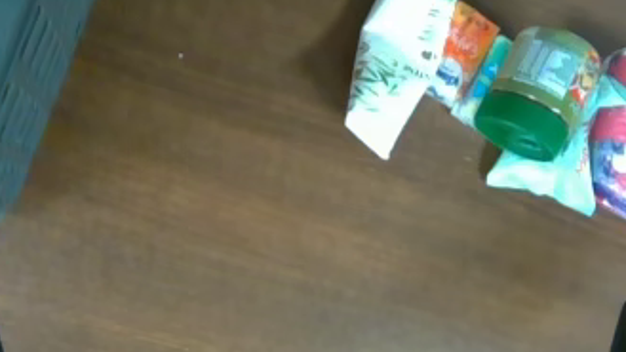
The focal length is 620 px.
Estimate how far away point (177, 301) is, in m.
0.449
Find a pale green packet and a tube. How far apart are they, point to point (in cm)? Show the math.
Pale green packet: pixel (558, 177), depth ≈ 48.1 cm
Tube: pixel (406, 31), depth ≈ 47.4 cm
Gap in the image plane ≈ 16.5 cm
Depth gap = 48.1 - 47.4 = 0.7 cm
Total distance = √(gap in the image plane² + depth gap²) = √(16.5² + 0.7²) = 16.5 cm
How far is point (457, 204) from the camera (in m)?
0.503
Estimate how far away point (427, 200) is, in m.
0.498
